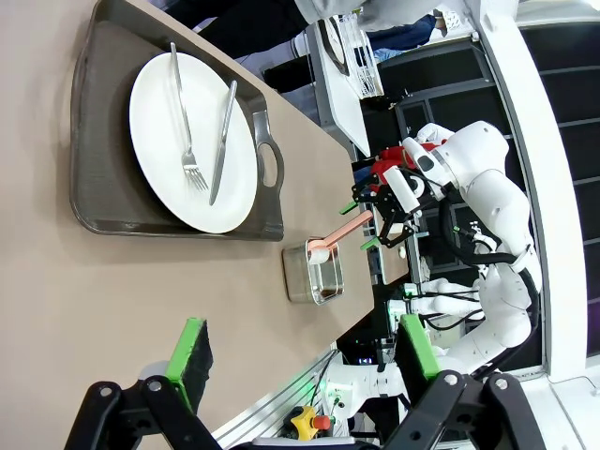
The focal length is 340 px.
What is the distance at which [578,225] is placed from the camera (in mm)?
3451

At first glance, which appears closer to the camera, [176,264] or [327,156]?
[176,264]

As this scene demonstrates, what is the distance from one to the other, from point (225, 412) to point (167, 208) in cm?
27.5

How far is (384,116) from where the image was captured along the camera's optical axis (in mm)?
5099

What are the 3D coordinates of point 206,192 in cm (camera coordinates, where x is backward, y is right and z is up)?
(-43.9, -12.3, 5.0)

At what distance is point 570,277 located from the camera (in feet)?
11.424

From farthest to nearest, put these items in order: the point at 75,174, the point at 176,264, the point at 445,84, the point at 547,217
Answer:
the point at 445,84, the point at 547,217, the point at 176,264, the point at 75,174

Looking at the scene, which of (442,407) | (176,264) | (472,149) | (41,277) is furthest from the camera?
(472,149)

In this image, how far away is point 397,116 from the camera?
196.96 inches

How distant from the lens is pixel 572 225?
349.0cm

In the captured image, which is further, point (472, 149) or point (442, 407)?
point (472, 149)

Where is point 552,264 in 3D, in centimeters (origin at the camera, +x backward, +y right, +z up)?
(-362.8, 337.0, -46.2)

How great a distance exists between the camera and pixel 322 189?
90.2 centimetres

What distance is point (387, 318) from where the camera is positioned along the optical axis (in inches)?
79.87

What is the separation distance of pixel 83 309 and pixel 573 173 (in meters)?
5.131

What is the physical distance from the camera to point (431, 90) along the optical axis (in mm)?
4711

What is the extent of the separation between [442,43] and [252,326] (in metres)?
5.647

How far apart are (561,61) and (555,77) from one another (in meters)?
0.327

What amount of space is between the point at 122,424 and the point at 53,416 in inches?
8.36

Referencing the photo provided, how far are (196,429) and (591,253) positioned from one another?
5.145m

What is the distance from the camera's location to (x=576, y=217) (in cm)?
346.0

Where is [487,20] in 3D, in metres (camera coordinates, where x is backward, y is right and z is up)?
(-3.877, 2.852, 3.171)

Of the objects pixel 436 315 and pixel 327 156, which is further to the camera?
pixel 436 315
